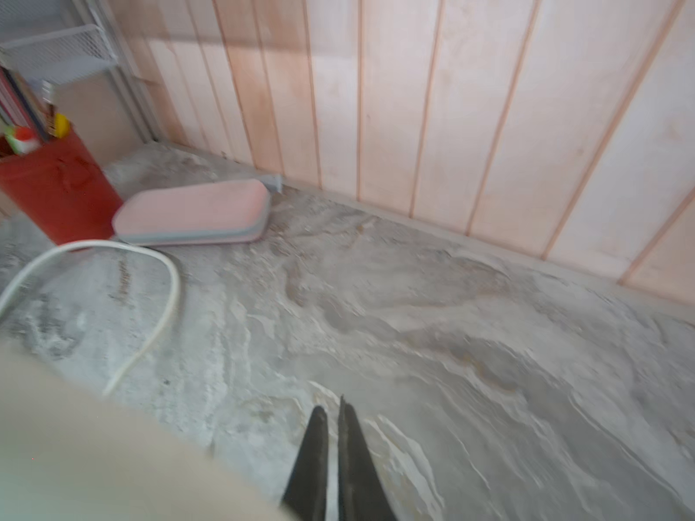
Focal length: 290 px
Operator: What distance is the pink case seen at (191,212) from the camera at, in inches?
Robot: 12.6 inches
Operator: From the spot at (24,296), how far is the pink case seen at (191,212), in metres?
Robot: 0.201 metres
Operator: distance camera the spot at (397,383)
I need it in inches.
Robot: 8.7 inches
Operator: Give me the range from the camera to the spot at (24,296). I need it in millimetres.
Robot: 305 millimetres
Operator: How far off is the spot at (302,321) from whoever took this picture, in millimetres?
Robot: 262 millimetres
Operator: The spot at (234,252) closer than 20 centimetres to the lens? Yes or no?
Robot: no
